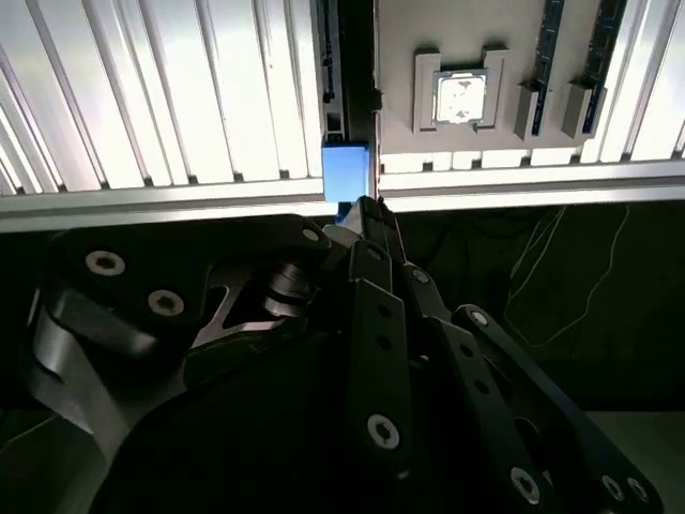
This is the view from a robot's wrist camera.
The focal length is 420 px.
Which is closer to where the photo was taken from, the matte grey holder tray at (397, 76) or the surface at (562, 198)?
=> That's the matte grey holder tray at (397, 76).
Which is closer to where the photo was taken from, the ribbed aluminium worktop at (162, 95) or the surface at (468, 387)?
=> That's the surface at (468, 387).
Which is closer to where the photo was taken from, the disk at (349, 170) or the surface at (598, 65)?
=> That's the disk at (349, 170).
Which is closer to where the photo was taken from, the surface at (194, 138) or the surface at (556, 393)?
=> That's the surface at (556, 393).
